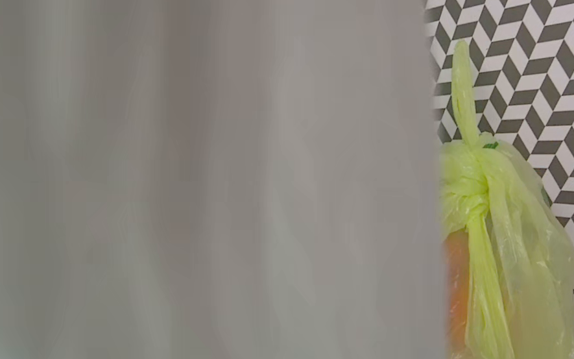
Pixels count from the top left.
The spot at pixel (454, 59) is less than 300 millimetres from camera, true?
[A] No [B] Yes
A
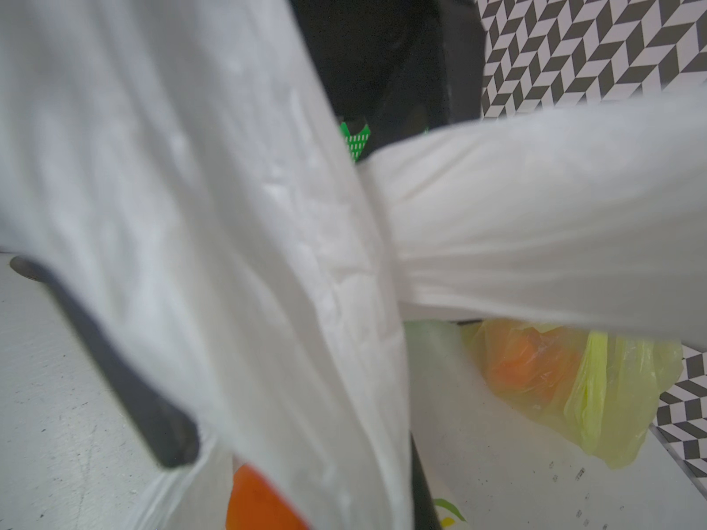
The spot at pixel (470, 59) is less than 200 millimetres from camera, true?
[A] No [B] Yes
B
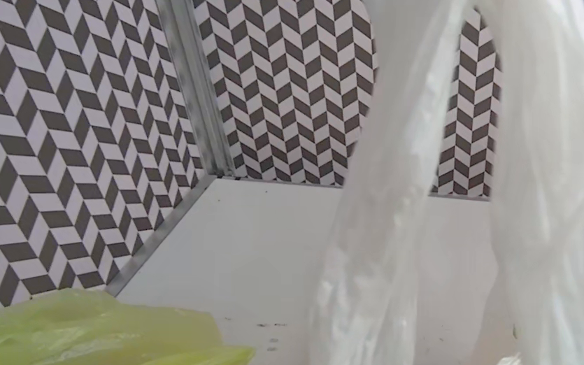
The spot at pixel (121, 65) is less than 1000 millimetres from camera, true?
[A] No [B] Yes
B
